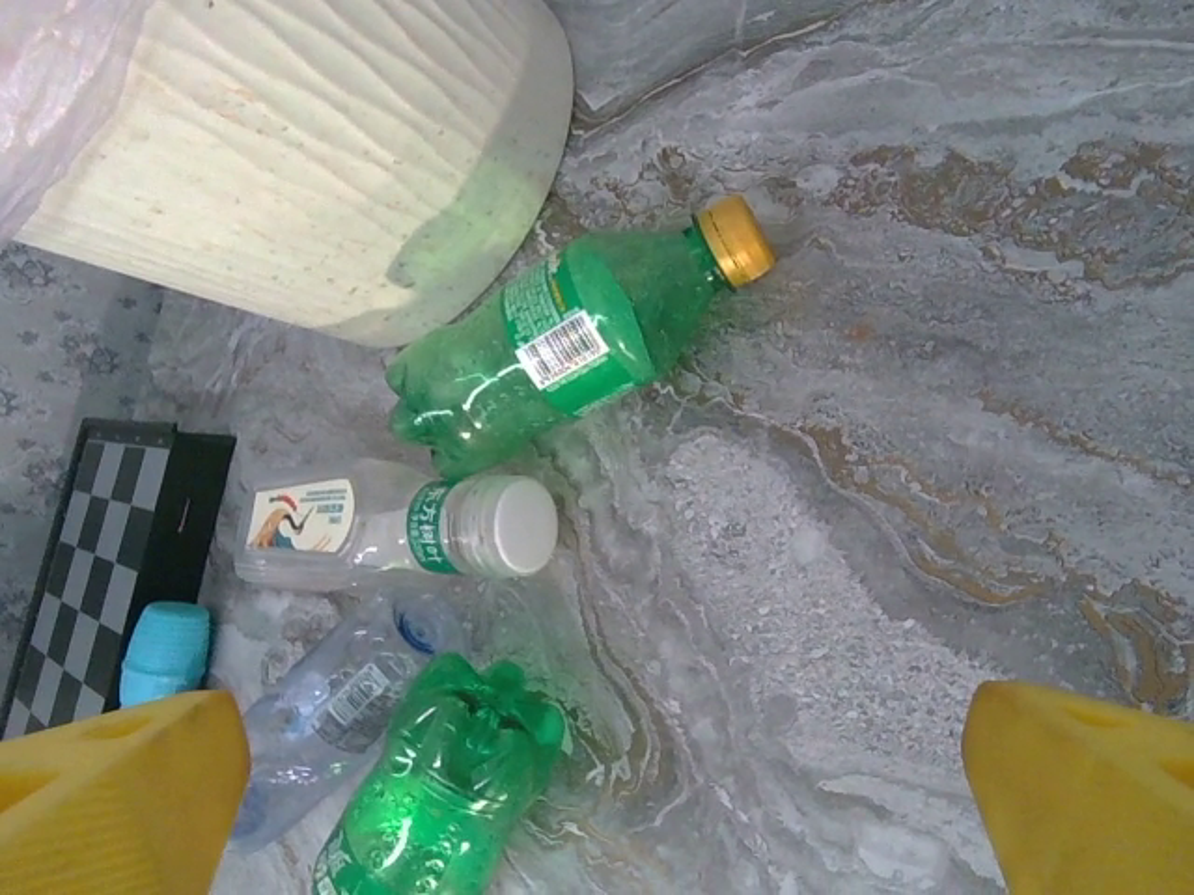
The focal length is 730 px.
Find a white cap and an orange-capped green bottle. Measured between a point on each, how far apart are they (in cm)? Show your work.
White cap: at (508, 523), depth: about 27.5 cm
Orange-capped green bottle: at (599, 321), depth: about 25.3 cm
Gap in the image plane: about 8.0 cm
Depth gap = 27.5 - 25.3 = 2.2 cm
Straight-line distance = sqrt(gap in the image plane^2 + depth gap^2) = sqrt(8.0^2 + 2.2^2) = 8.3 cm
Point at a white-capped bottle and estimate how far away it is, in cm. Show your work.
Position in the image: (321, 530)
Edge pixels: (391, 463), (398, 569)
Apparent size = sqrt((398 - 391)^2 + (569 - 463)^2) = 106 px
True size: about 4.5 cm
Depth = focal length * true size / apparent size = 730 * 4.5 / 106 = 31.0 cm
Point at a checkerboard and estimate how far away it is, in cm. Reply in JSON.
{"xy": [135, 523], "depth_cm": 47.9}
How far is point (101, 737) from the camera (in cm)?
7.7
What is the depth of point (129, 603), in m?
0.457
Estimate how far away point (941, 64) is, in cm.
25.0
